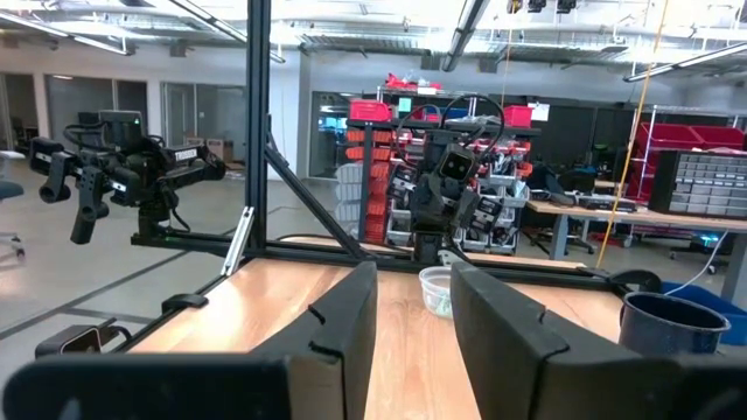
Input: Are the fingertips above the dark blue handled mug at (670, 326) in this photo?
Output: Yes.
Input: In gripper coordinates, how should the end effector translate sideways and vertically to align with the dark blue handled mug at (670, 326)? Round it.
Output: Move 31 cm right and 20 cm down.
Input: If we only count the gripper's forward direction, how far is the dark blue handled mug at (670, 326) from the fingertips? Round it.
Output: 24 cm ahead.
